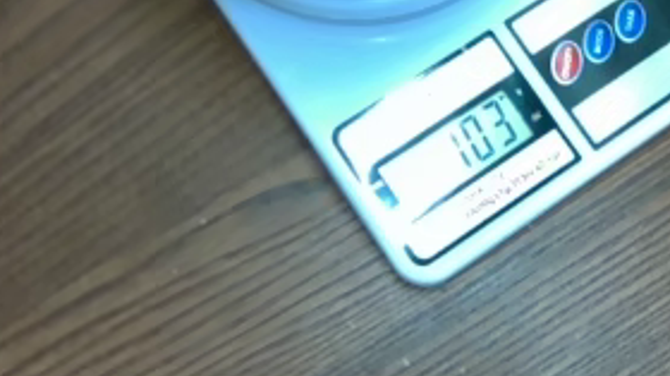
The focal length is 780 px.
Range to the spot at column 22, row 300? 290 mm.
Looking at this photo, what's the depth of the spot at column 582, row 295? 262 mm.
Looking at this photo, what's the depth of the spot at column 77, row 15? 317 mm.
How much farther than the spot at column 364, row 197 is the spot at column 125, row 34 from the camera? 50 mm.
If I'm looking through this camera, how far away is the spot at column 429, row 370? 263 mm.
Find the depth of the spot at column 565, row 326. 260 mm.
